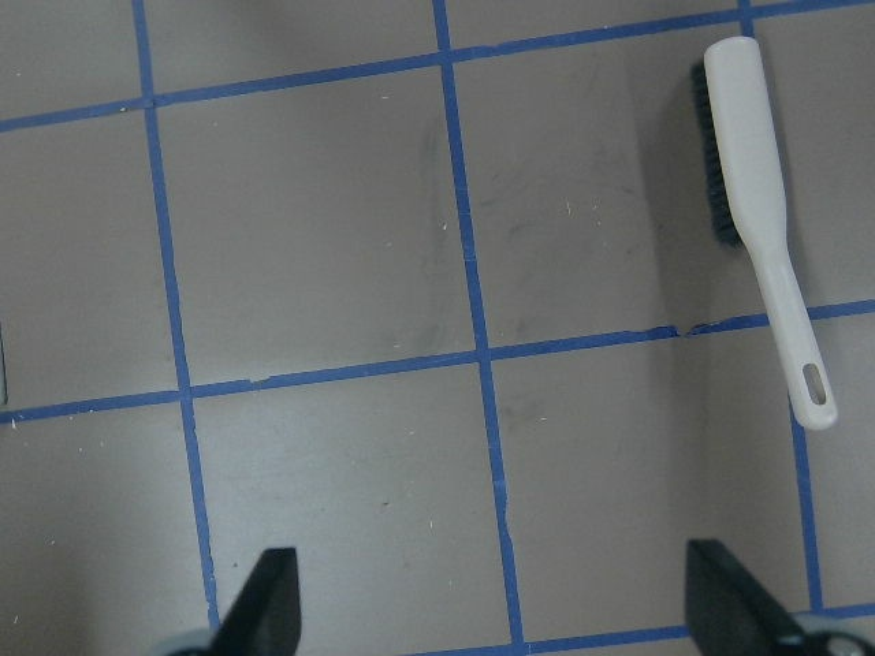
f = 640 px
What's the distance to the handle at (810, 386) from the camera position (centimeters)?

about 41.3 centimeters

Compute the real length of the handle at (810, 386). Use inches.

about 4.9 inches

